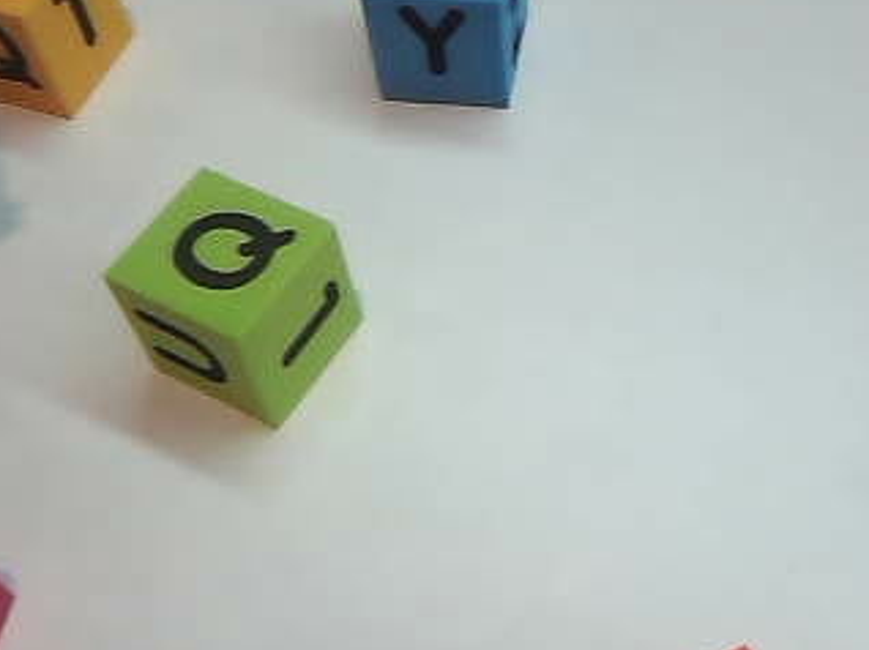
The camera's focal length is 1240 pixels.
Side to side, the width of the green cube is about 0.07 metres.
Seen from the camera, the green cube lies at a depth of 0.36 metres.
